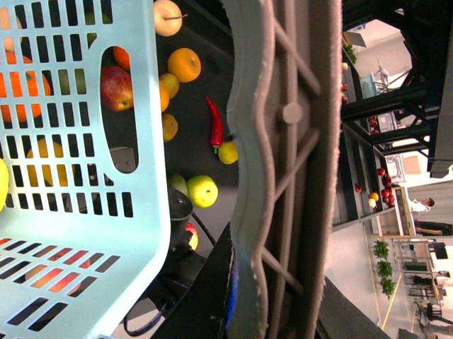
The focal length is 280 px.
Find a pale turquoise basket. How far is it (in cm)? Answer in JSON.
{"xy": [124, 245], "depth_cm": 23.8}
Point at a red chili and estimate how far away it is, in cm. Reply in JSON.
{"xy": [217, 127], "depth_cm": 78.6}
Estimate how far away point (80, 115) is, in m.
0.25
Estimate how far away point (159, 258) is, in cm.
23.2
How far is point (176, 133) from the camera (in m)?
0.67
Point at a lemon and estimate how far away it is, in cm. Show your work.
Location: (168, 121)
Opposite edges: (169, 113), (171, 139)
Span in pixels = sqrt((171 - 169)^2 + (139 - 113)^2) = 26 px
Actual span: about 5.6 cm
Depth = focal length * actual span / span in pixels = 280 * 5.6 / 26 = 60.3 cm
